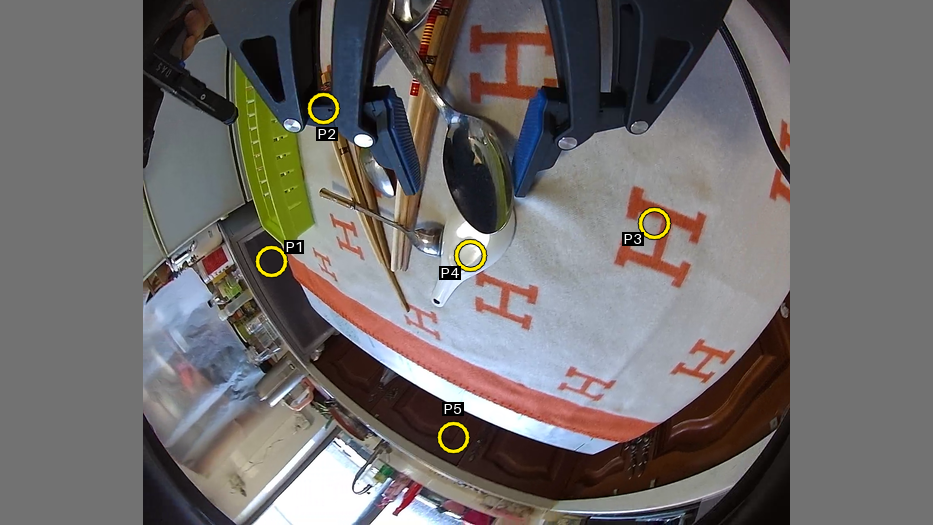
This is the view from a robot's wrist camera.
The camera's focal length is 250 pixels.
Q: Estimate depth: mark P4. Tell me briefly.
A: Close to 14.7 centimeters.
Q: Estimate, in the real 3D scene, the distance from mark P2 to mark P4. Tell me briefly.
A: Roughly 11.0 centimeters.
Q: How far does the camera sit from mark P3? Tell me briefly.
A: Somewhere near 9.9 centimeters.
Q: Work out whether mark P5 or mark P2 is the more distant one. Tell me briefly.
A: Probably mark P5.
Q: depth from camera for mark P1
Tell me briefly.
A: Close to 63.3 centimeters.
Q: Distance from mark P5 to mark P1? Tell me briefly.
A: 83.8 centimeters
